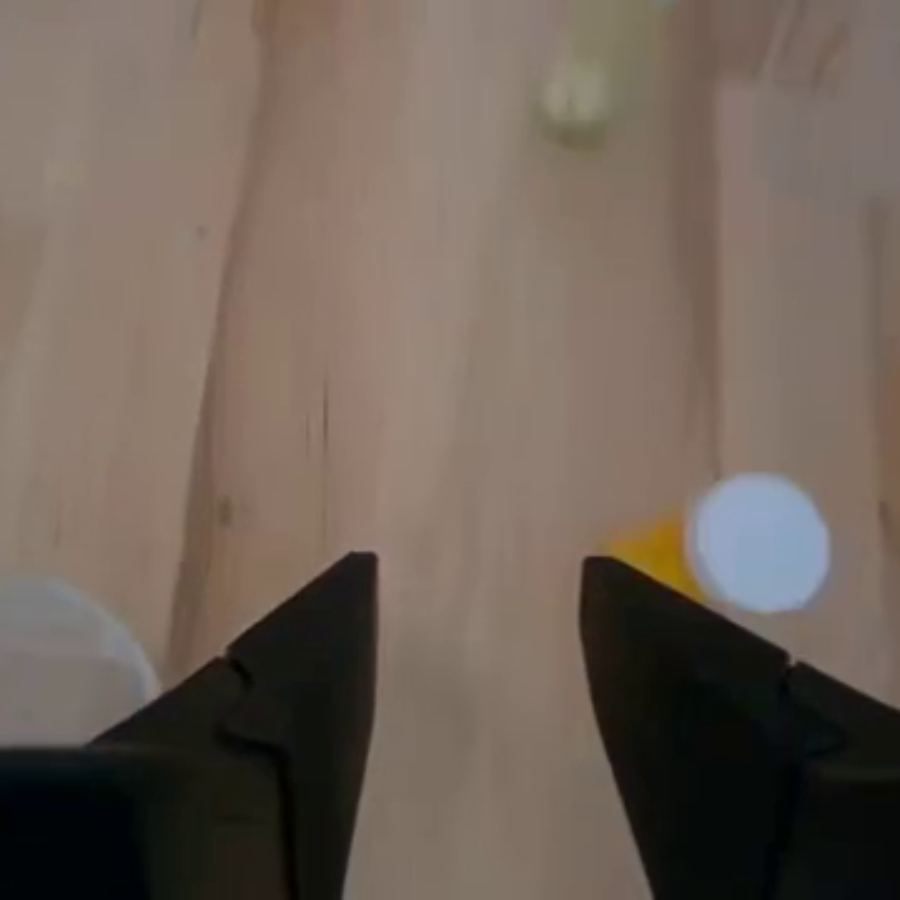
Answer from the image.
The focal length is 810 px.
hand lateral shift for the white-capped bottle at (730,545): 0.048 metres right
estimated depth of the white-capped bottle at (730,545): 0.150 metres
